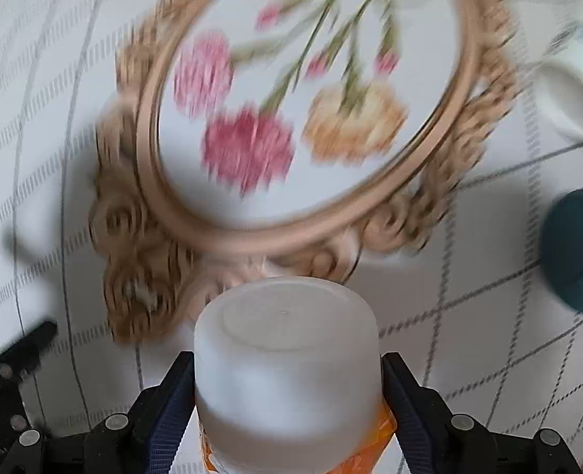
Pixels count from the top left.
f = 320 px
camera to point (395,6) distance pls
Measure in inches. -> Roughly 6.2 in.
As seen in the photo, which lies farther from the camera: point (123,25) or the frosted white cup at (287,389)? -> Looks like point (123,25).
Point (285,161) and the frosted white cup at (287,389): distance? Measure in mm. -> I'd say 123 mm.
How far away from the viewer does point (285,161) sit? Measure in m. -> The camera is 0.171 m from point (285,161).
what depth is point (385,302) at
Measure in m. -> Maybe 0.173 m.
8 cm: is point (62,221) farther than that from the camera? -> Yes.
